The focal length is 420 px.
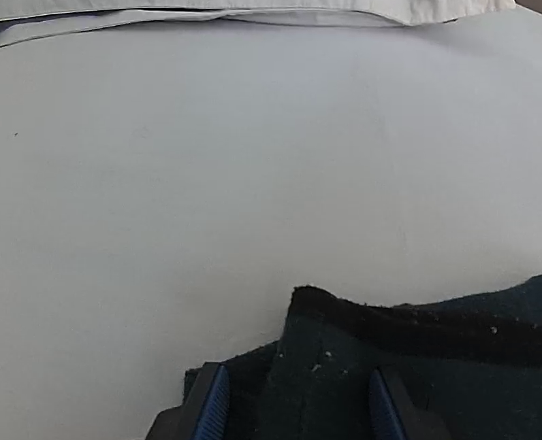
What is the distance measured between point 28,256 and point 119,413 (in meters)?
0.086

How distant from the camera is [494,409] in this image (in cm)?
10.6

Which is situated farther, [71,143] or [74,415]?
[71,143]

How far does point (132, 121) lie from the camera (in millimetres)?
240

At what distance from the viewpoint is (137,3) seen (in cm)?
38.3

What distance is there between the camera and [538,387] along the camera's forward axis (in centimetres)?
11.0

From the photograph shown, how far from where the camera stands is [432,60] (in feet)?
1.179

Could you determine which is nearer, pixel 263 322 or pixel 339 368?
pixel 339 368

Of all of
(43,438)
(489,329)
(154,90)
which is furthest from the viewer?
(154,90)

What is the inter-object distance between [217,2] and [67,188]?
0.285 m

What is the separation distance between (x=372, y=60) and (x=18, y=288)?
12.38 inches

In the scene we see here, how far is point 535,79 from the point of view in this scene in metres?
0.382

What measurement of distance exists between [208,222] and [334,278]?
0.192 ft

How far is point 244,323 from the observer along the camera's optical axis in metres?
0.140

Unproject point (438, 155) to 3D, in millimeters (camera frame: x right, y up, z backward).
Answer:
(98, 40, -231)

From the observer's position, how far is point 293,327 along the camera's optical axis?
0.401 ft

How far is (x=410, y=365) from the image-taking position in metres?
0.119

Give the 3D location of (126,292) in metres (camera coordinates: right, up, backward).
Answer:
(-0.053, -0.026, -0.147)

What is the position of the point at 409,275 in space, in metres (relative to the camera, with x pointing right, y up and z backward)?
(0.056, -0.022, -0.161)

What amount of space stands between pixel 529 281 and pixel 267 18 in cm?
35.8

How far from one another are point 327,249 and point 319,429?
0.081m

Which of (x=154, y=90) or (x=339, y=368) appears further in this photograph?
(x=154, y=90)

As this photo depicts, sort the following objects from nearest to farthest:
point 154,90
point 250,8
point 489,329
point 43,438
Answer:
point 43,438
point 489,329
point 154,90
point 250,8
